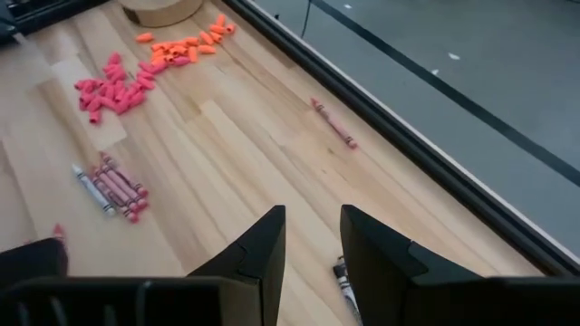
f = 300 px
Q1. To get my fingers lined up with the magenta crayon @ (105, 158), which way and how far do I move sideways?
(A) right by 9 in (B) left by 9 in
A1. (B)

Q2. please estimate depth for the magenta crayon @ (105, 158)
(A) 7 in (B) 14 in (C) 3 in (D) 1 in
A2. (B)

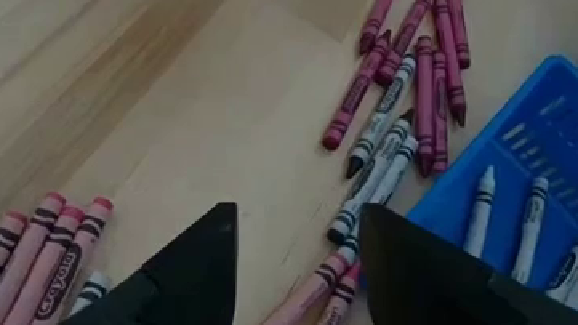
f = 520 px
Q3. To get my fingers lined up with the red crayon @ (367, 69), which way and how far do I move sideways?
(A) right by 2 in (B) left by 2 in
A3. (A)

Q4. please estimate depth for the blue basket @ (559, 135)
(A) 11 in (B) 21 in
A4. (A)

